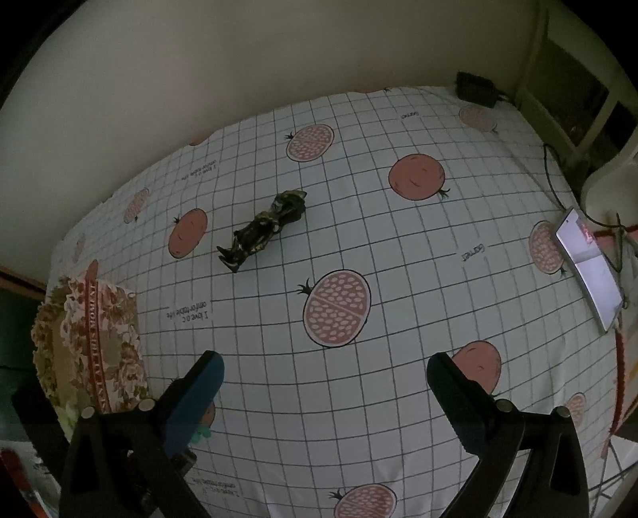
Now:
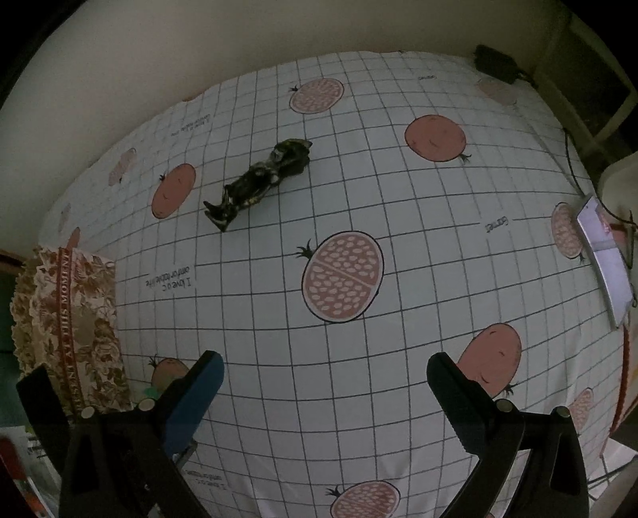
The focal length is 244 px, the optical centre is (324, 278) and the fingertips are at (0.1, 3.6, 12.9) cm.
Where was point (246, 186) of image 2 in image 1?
[252, 233]
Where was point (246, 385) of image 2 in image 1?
[258, 401]
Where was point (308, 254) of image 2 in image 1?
[307, 291]
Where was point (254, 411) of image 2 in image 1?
[265, 423]
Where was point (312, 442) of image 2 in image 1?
[316, 449]
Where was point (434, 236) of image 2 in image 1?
[415, 269]
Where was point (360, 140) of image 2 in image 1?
[348, 186]
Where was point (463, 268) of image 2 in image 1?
[442, 295]
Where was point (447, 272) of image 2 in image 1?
[426, 300]
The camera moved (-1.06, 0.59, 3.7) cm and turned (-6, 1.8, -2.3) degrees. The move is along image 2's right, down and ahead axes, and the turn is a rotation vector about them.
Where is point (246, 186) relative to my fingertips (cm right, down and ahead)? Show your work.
In image 1: (252, 233)
Lens distortion: too large to triangulate
Depth by eye: about 18.0 cm
Right of the camera: about -6.3 cm
Down from the camera: about -7.5 cm
From the fingertips = (right, down, depth) - fingertips = (-6.3, -7.5, 18.0) - (0.1, 3.6, 12.9) = (-6.4, -11.1, 5.1) cm
Between the fingers? no
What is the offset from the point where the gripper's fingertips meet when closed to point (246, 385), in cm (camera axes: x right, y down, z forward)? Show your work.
In image 1: (258, 401)
Lens distortion: too large to triangulate
Depth by eye: about 18.1 cm
Right of the camera: about -6.5 cm
Down from the camera: about 8.9 cm
From the fingertips = (right, down, depth) - fingertips = (-6.5, 8.9, 18.1) - (0.1, 3.6, 12.9) = (-6.6, 5.3, 5.2) cm
Between the fingers? no
